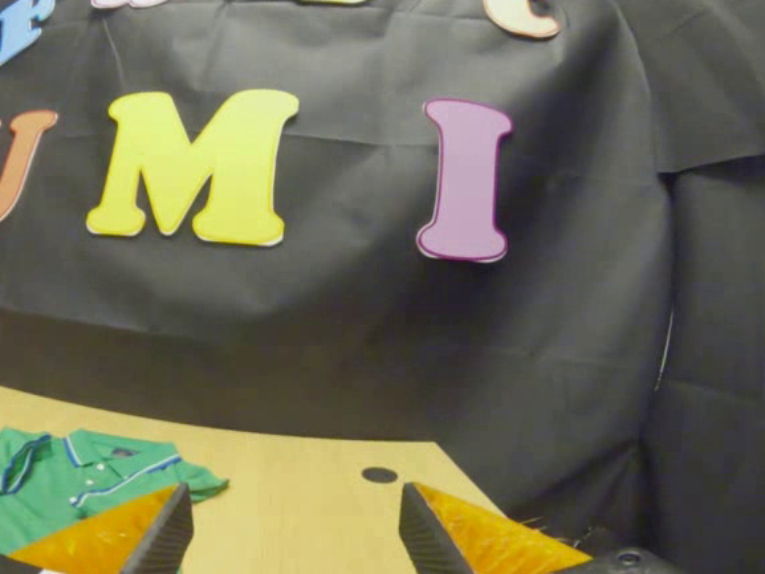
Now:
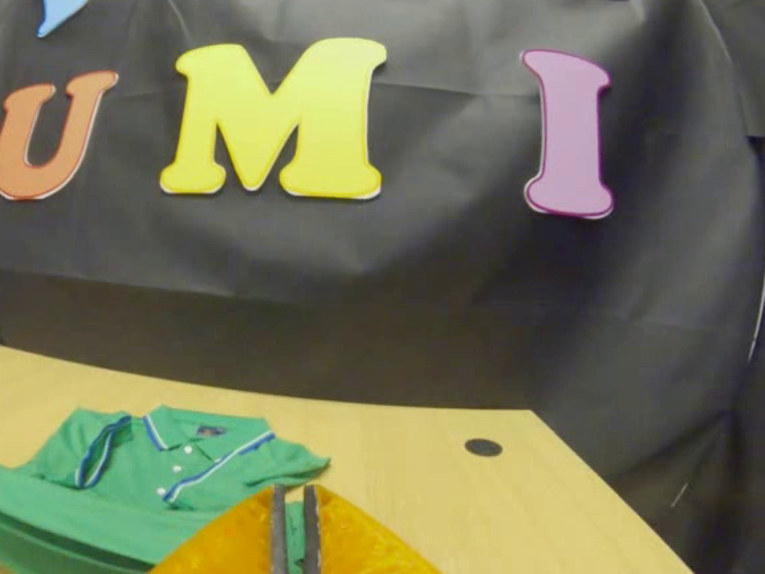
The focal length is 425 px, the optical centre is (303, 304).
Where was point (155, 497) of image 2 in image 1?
[67, 504]
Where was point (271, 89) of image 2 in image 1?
[190, 138]
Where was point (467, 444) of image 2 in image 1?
[363, 472]
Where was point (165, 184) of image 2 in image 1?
[90, 225]
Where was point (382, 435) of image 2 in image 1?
[281, 462]
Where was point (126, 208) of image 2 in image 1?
[56, 245]
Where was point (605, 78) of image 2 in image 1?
[507, 125]
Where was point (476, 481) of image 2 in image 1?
[368, 505]
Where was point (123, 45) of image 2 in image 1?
[65, 85]
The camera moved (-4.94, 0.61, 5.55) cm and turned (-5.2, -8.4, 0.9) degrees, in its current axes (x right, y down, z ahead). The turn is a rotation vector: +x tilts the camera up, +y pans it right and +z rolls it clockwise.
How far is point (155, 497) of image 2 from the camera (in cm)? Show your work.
Same point in image 1: (67, 504)
Lens distortion: too large to triangulate
Estimated depth ≈ 35.6 cm
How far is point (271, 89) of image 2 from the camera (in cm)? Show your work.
Same point in image 1: (190, 138)
Lens distortion: too large to triangulate
Estimated depth ≈ 59.7 cm
